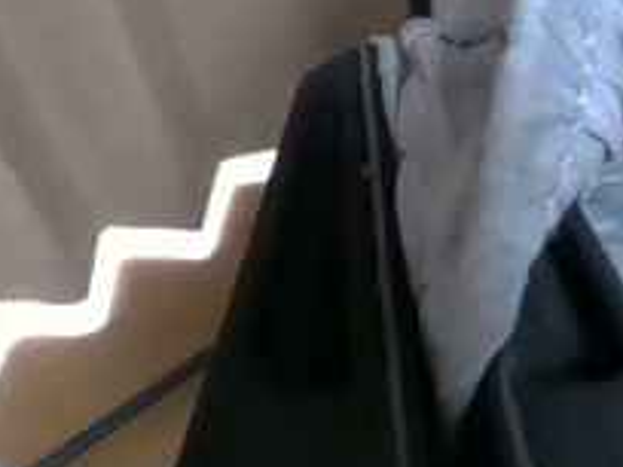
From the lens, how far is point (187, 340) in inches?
48.27

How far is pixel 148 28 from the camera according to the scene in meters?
1.06

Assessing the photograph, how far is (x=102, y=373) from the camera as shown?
121.7 cm

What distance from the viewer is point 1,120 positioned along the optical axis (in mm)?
1027

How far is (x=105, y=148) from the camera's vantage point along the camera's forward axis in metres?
1.14

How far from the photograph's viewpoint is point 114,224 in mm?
1251

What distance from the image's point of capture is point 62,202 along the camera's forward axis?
45.69 inches

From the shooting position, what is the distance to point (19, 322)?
1.25 metres

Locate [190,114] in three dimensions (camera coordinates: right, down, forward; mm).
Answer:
(-148, -145, 1185)

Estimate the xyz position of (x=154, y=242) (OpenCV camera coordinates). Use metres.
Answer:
(-0.206, 0.008, 1.294)

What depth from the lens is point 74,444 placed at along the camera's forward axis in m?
1.16
